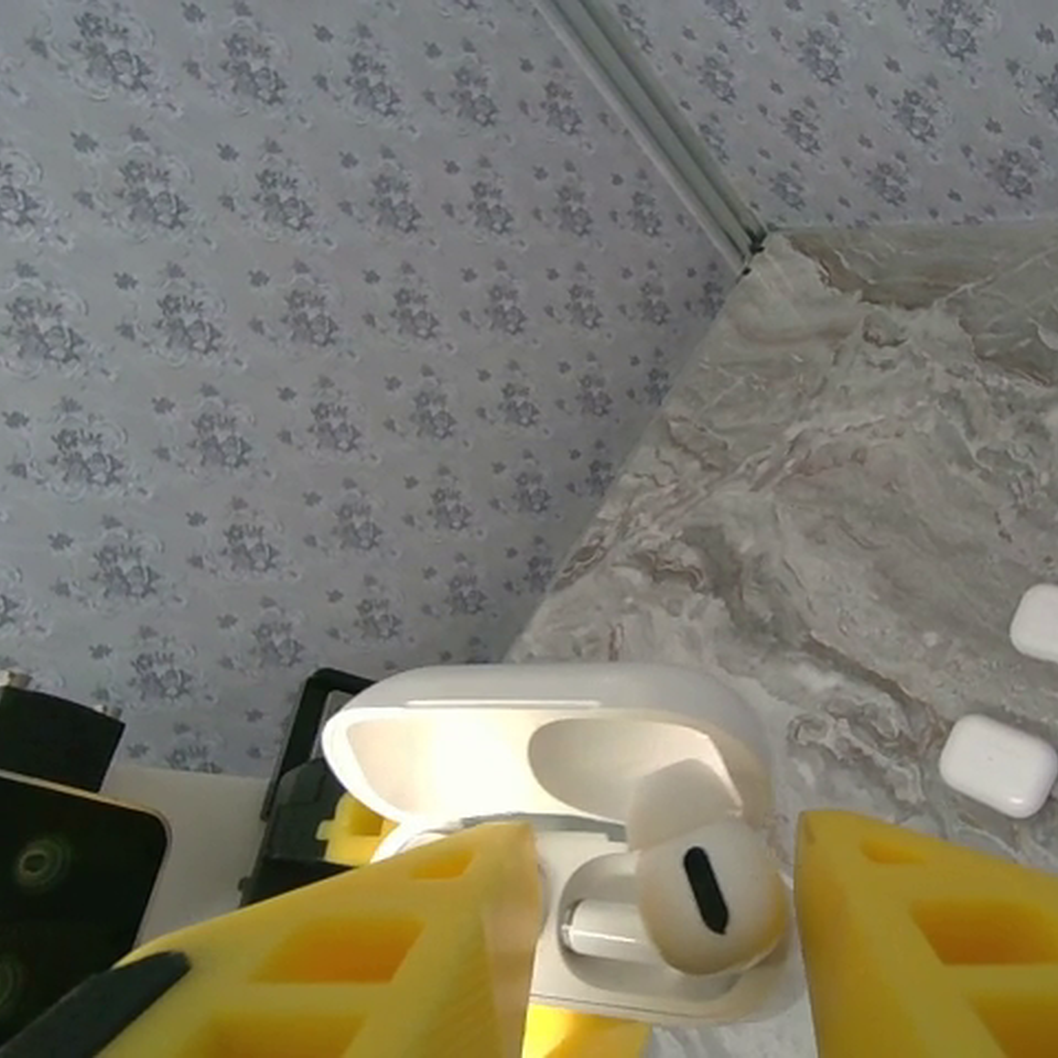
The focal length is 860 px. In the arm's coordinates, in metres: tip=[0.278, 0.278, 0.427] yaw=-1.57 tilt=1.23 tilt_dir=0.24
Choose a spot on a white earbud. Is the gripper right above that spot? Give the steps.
White earbud: pixel (708, 893)
Where the gripper would land: (665, 855)
Offset right in the image ≈ 0.008 m
Offset up in the image ≈ -0.006 m
Image right, in the arm's axes = (cos(yaw), sin(yaw)) = (cos(-1.57), sin(-1.57)) = (0.001, -1.000)
Image up, in the arm's axes = (-sin(yaw), cos(yaw)) = (1.000, 0.001)
Move = offset right × image right + offset up × image up = 0.008 × (0.001, -1.000) + (-0.006) × (1.000, 0.001) = (-0.006, -0.008) m
Target = tip + move = (0.278, 0.278) + (-0.006, -0.008) = (0.272, 0.270) m
Length of the move = √((-0.006)² + (-0.008)²) = 0.010 m
Lined up (within 0.02 m)? 0.010 < 0.02, so yes
